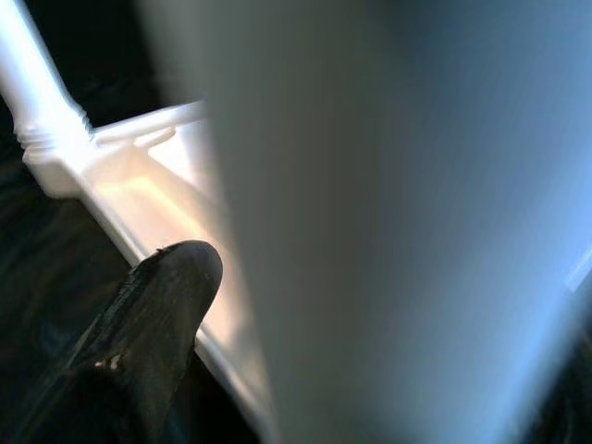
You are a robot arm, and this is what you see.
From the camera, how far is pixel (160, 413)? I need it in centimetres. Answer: 5.8cm
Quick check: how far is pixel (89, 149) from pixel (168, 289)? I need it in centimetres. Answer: 26.9cm
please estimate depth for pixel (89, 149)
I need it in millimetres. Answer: 291mm
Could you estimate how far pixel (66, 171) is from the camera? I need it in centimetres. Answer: 27.2cm
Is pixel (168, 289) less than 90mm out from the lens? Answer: yes
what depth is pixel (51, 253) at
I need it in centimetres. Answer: 22.2cm
